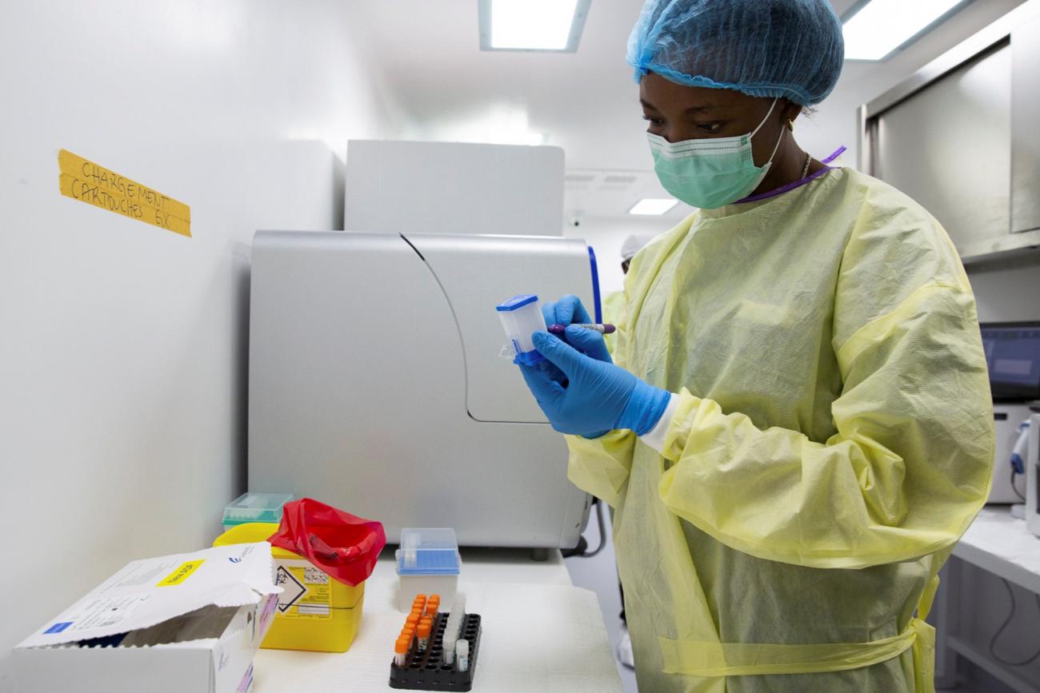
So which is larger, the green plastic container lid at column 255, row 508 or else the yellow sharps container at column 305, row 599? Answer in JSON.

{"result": "yellow sharps container"}

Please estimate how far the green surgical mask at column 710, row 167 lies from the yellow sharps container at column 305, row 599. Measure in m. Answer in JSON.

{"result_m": 0.766}

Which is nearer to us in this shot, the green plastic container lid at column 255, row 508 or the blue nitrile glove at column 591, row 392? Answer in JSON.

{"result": "blue nitrile glove"}

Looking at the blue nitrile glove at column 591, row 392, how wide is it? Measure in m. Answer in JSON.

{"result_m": 0.095}

